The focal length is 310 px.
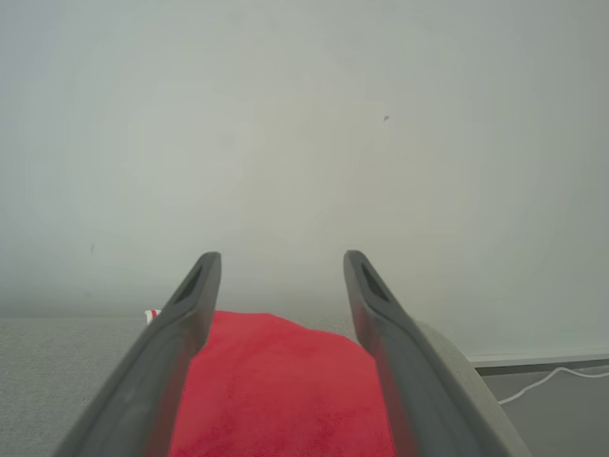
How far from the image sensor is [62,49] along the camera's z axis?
28.1 centimetres

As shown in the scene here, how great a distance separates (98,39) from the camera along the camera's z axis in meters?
0.28

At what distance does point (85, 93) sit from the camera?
12.08 inches

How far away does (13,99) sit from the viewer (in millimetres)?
295

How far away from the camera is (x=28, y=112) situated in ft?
1.00

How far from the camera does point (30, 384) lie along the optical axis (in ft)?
0.71

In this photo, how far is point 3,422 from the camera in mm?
192

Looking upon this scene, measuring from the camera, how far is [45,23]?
26.8cm
